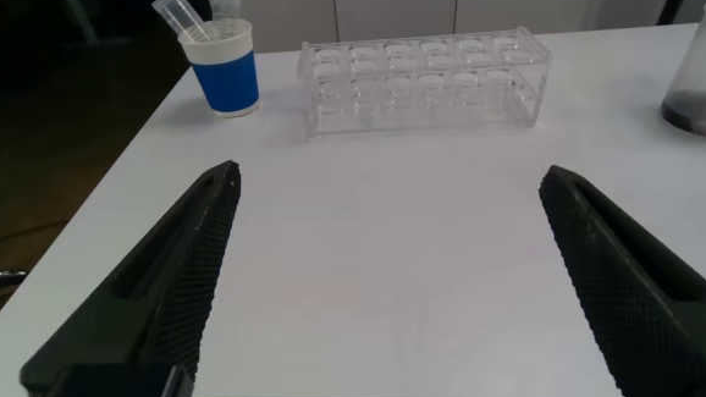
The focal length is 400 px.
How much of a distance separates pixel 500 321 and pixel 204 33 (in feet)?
1.323

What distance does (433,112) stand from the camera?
1.338 ft

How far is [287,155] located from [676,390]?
357 mm

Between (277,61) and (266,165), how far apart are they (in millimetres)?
247

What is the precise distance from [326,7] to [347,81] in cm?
103.9

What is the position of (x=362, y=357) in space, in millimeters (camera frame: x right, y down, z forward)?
(5, 93, 233)

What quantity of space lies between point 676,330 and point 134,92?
2.689 metres

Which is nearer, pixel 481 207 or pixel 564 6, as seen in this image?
pixel 481 207

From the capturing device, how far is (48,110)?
2.219 metres

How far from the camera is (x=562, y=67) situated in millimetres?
495

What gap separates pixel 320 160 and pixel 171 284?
0.311 metres

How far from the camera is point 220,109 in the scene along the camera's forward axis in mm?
452

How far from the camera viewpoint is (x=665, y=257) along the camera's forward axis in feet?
0.265

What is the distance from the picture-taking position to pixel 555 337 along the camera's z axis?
234mm

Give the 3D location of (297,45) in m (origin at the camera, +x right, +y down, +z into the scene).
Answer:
(-0.185, -0.509, 1.303)

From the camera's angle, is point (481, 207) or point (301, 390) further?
point (481, 207)

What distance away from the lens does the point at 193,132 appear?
0.441m

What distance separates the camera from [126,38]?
9.642 ft

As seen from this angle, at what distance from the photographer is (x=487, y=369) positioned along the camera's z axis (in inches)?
8.76

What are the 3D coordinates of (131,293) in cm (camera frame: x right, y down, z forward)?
(-4.3, 1.8, 7.6)

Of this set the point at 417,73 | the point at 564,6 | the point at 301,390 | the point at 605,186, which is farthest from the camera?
the point at 564,6

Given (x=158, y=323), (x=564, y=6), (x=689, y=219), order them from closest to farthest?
(x=158, y=323), (x=689, y=219), (x=564, y=6)
